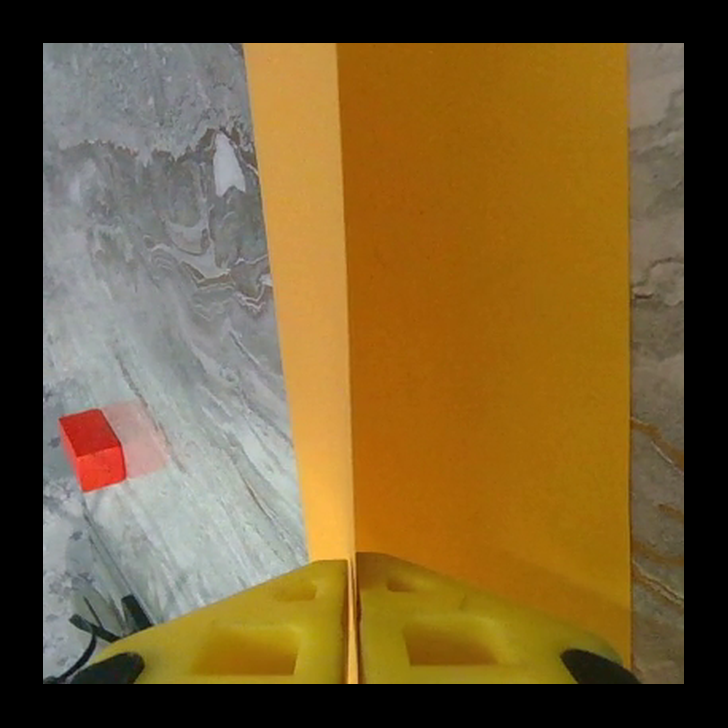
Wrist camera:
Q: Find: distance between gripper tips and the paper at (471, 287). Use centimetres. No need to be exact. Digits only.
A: 5
